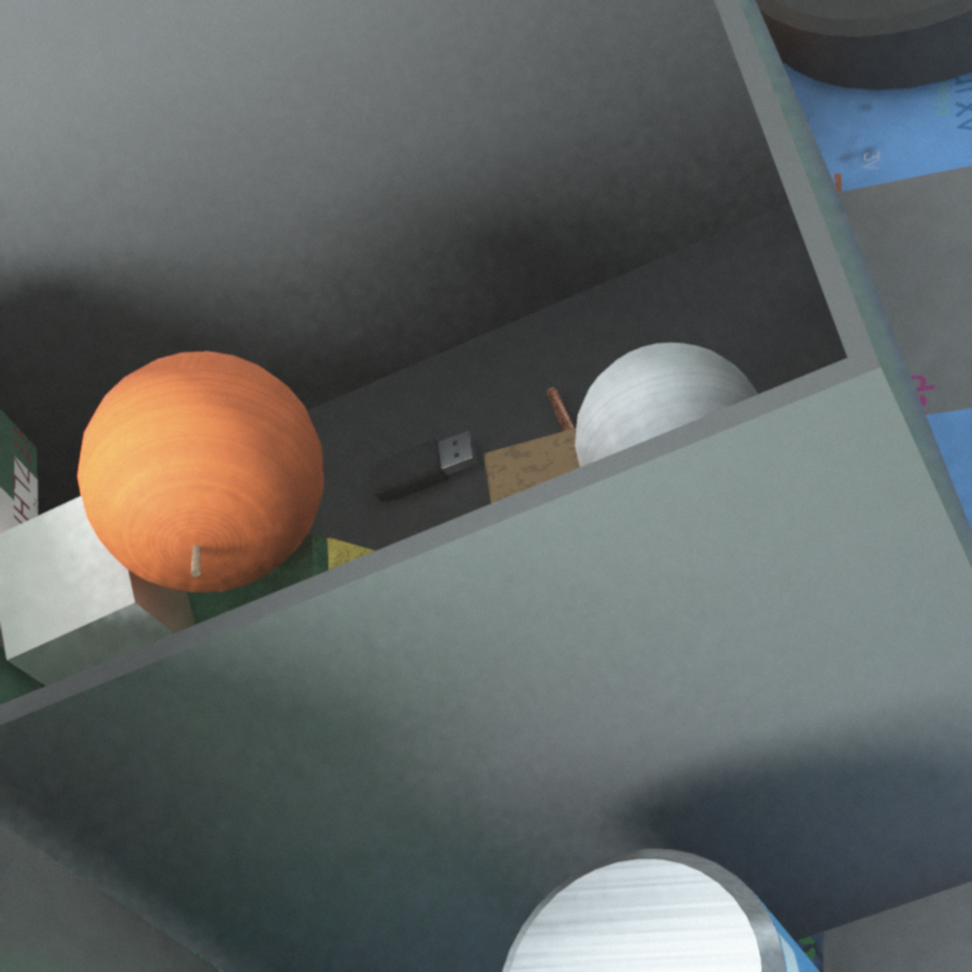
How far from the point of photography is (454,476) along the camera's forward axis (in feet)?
2.220

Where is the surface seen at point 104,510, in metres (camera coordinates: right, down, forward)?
(-0.105, 0.007, 0.541)

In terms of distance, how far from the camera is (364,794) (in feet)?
1.452

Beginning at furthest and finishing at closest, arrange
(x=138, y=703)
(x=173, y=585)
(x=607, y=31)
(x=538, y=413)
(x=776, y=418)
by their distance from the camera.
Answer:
1. (x=538, y=413)
2. (x=607, y=31)
3. (x=173, y=585)
4. (x=138, y=703)
5. (x=776, y=418)

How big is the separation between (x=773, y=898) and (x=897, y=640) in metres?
0.117

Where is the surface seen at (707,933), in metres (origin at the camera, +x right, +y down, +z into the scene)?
(0.047, 0.095, 0.418)

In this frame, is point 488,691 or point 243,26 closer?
point 488,691

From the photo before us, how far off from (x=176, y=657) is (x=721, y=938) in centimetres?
13.0

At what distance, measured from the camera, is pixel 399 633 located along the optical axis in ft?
1.298

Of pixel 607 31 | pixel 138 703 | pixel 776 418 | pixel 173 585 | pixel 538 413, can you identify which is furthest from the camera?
pixel 538 413

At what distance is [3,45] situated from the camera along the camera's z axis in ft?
1.897

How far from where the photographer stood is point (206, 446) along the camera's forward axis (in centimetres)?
53.0

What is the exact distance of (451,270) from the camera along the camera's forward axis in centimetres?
67.9

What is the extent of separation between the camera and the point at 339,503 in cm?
69.2

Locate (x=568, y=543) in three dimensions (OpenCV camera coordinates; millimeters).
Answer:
(16, 11, 381)

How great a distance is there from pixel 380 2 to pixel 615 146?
100mm

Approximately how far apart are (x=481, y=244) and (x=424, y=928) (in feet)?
0.857

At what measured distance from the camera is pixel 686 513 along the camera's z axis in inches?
14.96

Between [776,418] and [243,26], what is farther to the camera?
[243,26]

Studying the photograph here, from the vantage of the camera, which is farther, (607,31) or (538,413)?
(538,413)

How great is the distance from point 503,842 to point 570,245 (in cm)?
27.0

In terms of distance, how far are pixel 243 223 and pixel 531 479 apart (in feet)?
0.427

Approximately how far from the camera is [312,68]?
0.603 meters
